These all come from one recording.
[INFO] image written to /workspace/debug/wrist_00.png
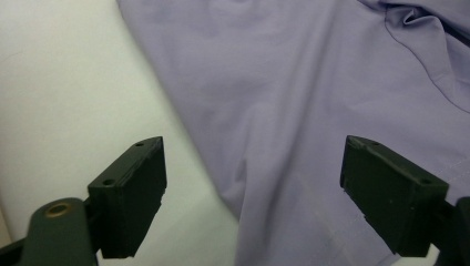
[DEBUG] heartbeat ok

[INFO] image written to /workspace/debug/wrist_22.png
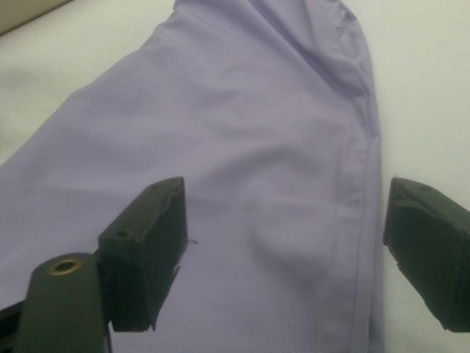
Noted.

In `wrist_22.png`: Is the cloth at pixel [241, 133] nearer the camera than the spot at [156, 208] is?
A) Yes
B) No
B)
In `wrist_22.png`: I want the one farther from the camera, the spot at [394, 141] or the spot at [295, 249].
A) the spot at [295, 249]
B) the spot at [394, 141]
B)
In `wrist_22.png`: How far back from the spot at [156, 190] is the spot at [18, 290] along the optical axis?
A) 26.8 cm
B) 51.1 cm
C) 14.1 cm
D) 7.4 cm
D)
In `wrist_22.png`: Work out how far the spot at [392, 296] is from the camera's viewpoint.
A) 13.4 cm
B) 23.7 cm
A)
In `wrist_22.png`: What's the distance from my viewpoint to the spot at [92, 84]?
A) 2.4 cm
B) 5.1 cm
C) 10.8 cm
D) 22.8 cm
D)
